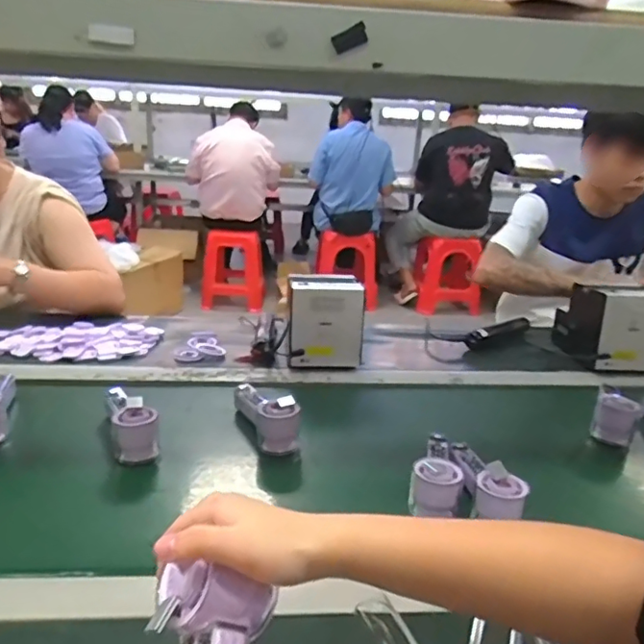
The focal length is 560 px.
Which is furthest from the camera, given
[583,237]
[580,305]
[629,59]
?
[583,237]

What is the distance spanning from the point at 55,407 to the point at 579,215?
1275 mm

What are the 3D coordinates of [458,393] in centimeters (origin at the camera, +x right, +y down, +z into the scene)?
(23.2, 12.1, 95.4)

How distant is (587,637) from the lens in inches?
13.37

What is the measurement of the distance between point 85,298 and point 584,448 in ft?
3.234

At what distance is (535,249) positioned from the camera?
57.94 inches

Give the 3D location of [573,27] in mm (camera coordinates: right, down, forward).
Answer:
(178, -208, 398)

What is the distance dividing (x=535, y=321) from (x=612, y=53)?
1.202 metres

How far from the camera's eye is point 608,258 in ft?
4.832

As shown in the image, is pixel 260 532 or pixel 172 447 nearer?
pixel 260 532

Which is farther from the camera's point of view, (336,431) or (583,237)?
(583,237)

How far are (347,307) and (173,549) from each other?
657 mm

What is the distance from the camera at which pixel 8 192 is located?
3.967 feet

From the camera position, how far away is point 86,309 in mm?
1200

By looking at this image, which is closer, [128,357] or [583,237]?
[128,357]

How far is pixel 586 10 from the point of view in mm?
411

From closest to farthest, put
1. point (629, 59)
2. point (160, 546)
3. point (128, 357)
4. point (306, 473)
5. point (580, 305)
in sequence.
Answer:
point (160, 546), point (629, 59), point (306, 473), point (128, 357), point (580, 305)

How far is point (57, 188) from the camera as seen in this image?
1211mm

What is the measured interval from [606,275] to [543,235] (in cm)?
20.3

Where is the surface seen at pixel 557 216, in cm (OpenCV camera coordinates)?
(59.8, -26.7, 142.6)

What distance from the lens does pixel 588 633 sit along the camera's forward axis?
1.111ft

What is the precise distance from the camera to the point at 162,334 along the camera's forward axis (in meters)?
1.108

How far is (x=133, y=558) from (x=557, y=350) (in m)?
0.885
